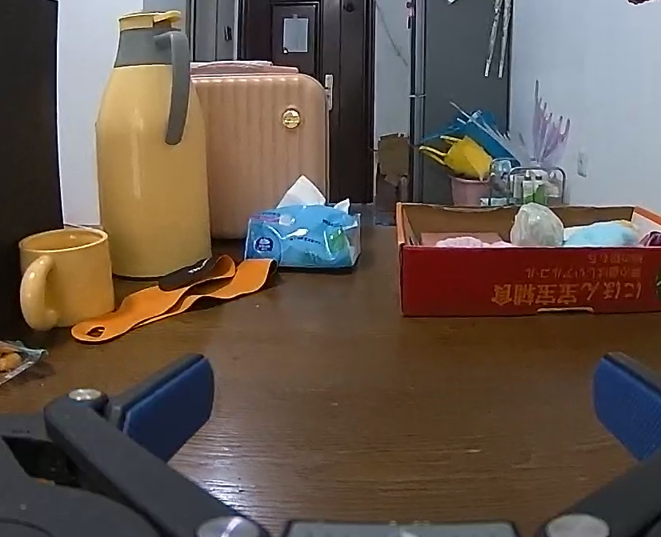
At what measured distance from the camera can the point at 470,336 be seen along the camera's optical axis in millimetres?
520

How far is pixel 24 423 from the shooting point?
0.298 feet

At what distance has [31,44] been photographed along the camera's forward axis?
54.3 centimetres

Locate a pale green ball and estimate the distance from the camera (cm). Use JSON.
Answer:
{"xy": [534, 228], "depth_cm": 60.4}

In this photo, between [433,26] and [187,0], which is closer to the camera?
[433,26]

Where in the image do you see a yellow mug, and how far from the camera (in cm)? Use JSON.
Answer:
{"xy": [65, 278], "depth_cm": 52.3}

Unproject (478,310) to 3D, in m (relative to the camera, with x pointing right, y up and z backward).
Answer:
(0.141, -0.041, -0.559)

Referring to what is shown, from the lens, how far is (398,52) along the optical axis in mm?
4798

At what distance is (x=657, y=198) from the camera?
1513mm

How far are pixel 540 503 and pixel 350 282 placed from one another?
0.406 metres

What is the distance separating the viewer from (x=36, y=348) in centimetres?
48.4

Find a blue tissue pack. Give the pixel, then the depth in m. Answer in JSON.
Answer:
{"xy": [305, 238], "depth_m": 0.709}

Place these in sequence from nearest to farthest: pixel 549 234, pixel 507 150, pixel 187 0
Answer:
pixel 549 234 < pixel 507 150 < pixel 187 0

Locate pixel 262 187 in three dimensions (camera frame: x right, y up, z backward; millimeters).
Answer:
(-95, 110, -814)

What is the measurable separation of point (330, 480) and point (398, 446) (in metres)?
0.054

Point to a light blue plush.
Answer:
(601,234)

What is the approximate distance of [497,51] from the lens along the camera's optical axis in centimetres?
314.5

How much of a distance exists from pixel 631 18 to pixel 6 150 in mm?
1769

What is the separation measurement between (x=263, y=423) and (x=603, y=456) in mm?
217

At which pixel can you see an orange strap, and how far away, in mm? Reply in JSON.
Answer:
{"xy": [178, 301], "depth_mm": 590}

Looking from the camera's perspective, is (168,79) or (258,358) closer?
(258,358)

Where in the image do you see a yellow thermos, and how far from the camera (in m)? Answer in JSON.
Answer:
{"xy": [153, 158], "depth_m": 0.651}

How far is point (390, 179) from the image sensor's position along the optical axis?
466.9cm
